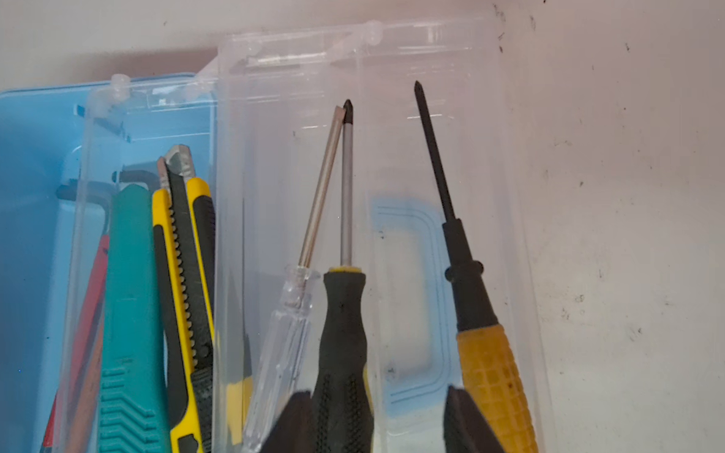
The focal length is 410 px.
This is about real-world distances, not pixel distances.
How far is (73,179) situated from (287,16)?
204mm

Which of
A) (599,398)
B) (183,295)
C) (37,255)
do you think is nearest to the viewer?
(183,295)

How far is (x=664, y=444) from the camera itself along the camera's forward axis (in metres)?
0.270

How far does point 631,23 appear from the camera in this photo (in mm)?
307

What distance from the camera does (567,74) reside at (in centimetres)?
30.5

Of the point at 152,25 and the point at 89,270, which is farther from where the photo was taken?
the point at 152,25

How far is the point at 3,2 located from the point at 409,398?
453 mm

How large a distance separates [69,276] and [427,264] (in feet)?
0.831

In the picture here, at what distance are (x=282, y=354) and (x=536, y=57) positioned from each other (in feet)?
0.906

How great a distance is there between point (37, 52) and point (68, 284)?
0.189 m

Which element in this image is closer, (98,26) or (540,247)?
(540,247)

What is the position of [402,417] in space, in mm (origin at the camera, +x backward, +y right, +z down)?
(-281, 26, 114)

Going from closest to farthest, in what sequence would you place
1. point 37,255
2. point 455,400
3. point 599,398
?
1. point 455,400
2. point 599,398
3. point 37,255

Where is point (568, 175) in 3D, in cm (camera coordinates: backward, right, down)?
(-29.5, 15.1, -3.6)

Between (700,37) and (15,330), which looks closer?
(15,330)

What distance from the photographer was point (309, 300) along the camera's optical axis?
178mm

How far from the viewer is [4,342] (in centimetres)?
27.2

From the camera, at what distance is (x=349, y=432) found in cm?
15.8

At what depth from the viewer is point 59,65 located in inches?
13.22

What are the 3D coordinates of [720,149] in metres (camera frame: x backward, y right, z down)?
(-0.290, 0.262, -0.054)

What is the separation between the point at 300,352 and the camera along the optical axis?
0.175 metres

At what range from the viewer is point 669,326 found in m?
0.278

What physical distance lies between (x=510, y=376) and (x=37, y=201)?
0.322 m
